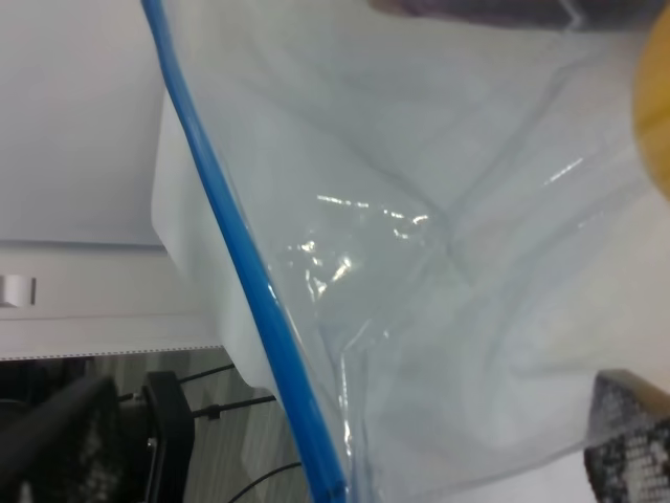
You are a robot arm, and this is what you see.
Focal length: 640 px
Please verify whether the lens is less than 0.62 metres from pixel (536, 184). Yes or no?
Answer: yes
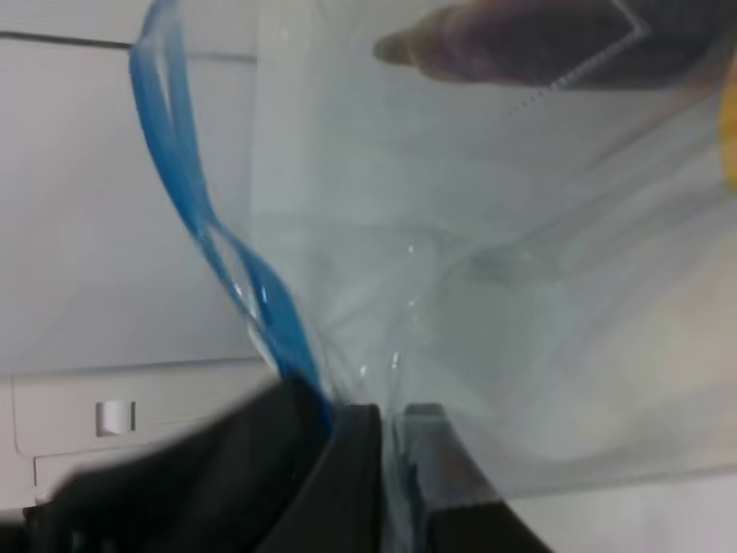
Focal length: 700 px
Please verify whether the lens is less than 0.4 metres from pixel (1, 59). Yes or no?
Answer: no
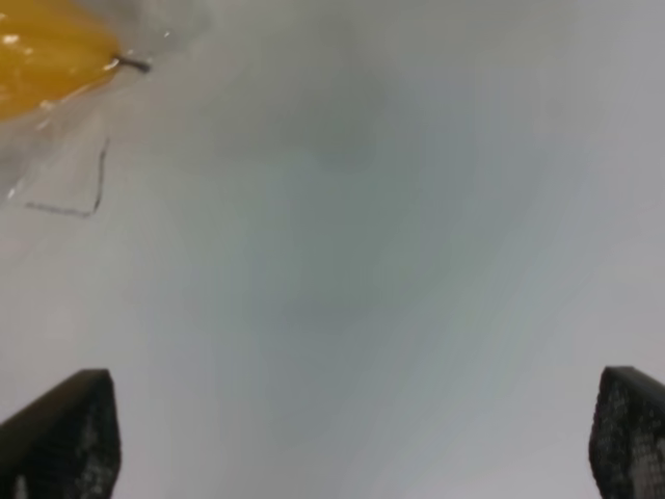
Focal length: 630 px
Please verify whether the lens is less than 0.1 metres from pixel (370, 292). Yes or no?
Answer: no
